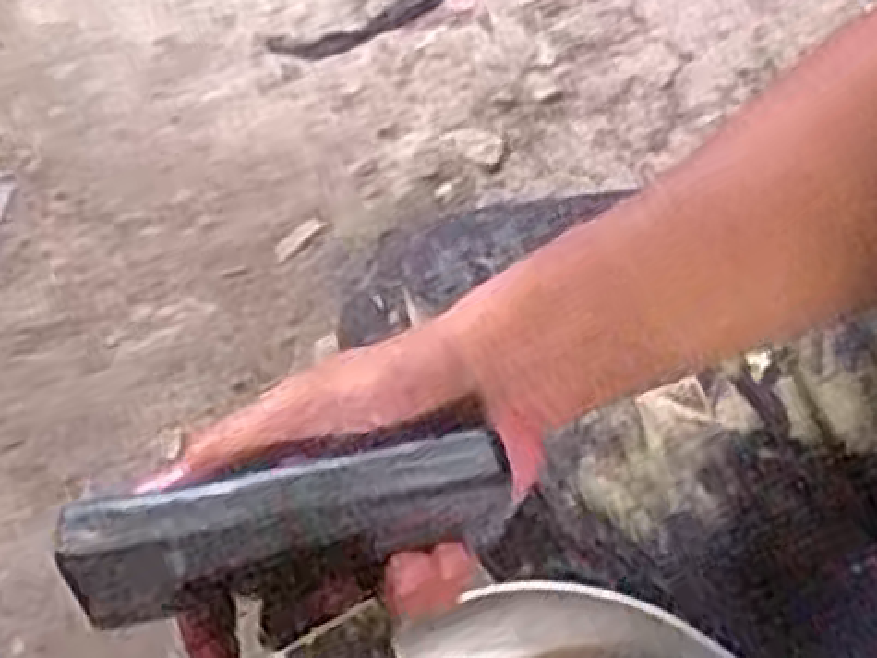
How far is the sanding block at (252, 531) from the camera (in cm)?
40.8
